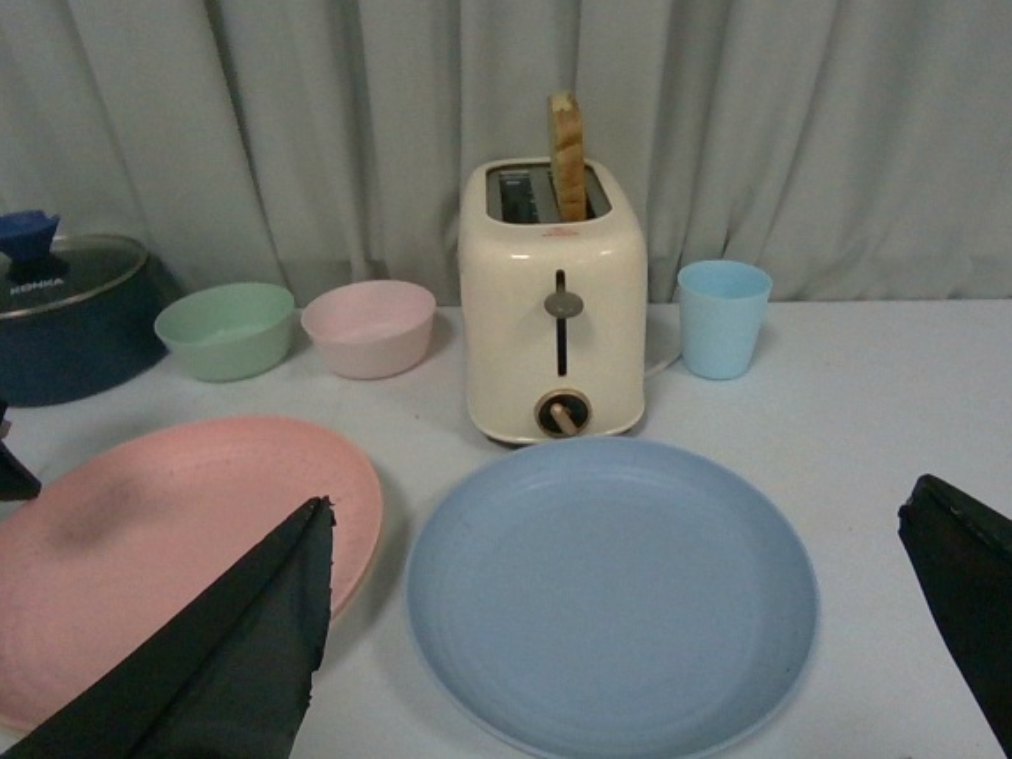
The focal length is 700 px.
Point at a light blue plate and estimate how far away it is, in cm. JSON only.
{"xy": [613, 592], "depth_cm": 40.5}
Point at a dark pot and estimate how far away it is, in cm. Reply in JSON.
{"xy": [50, 310], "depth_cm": 55.7}
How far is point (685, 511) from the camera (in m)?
0.458
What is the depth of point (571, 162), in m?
0.505
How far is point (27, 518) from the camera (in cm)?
43.5
